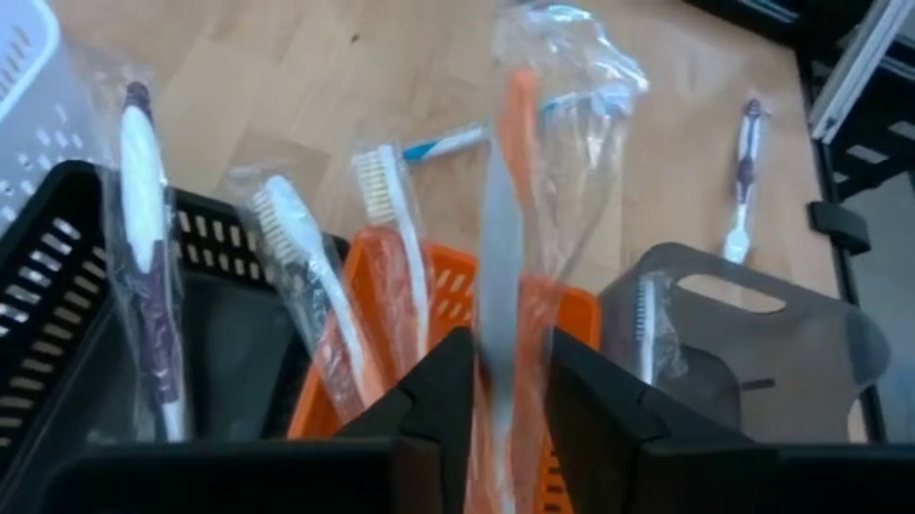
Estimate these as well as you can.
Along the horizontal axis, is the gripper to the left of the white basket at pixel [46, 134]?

no

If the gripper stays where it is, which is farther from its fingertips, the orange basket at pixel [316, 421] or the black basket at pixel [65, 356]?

black basket

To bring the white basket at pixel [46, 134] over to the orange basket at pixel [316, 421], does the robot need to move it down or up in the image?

down

